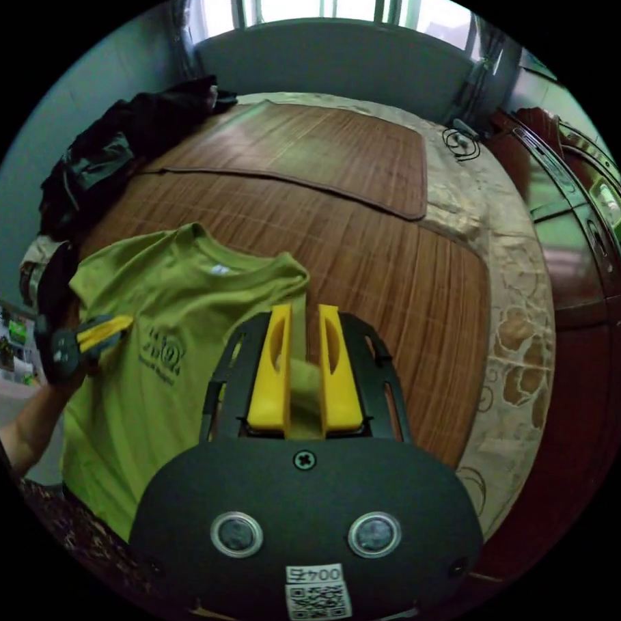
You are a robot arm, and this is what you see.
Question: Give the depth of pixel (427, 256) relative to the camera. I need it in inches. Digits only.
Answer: 11.9

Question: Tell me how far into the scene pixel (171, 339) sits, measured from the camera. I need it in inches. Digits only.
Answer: 8.9

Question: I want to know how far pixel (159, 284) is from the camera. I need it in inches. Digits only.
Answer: 9.7

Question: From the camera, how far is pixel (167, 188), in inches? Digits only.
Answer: 14.4

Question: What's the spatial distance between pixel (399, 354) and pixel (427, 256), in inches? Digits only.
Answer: 7.5

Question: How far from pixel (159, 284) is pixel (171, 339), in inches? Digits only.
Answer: 3.7

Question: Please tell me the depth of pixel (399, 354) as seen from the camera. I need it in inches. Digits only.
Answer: 9.9

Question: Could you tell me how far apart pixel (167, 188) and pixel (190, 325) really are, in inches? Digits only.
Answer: 17.0

